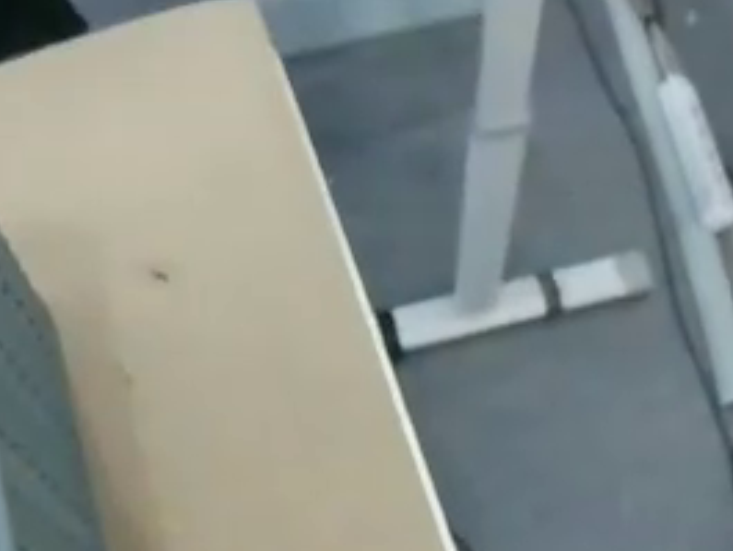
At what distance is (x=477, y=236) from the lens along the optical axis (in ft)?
3.830

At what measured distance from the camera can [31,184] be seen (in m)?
0.423

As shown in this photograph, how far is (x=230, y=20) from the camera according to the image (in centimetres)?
46.0

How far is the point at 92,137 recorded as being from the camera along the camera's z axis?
1.419ft

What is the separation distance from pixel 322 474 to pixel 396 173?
116.2cm

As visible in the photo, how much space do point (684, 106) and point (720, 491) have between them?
0.592 m

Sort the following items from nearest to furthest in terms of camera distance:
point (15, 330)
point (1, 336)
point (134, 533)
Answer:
point (1, 336) → point (15, 330) → point (134, 533)

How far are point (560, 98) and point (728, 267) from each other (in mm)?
376

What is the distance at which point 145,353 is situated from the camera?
381 mm

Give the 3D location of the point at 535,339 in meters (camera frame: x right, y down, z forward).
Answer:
(0.229, 0.084, 1.358)

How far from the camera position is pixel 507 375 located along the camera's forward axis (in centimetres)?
133.3

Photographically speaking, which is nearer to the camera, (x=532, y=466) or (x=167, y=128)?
(x=167, y=128)

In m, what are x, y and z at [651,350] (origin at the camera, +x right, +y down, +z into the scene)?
(0.389, 0.096, 1.342)

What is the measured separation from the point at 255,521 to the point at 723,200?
122.3 cm

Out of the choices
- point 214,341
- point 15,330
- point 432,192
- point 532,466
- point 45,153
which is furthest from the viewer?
point 432,192

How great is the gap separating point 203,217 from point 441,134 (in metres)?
1.149

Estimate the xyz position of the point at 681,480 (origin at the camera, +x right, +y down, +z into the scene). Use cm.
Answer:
(41.2, 25.9, 125.3)

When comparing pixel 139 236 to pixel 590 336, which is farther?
pixel 590 336

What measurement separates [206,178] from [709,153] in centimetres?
119.3

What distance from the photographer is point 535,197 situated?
146.7 centimetres

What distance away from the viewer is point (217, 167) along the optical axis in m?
0.419

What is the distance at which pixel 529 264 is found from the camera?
141.5 cm

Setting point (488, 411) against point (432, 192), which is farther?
point (432, 192)
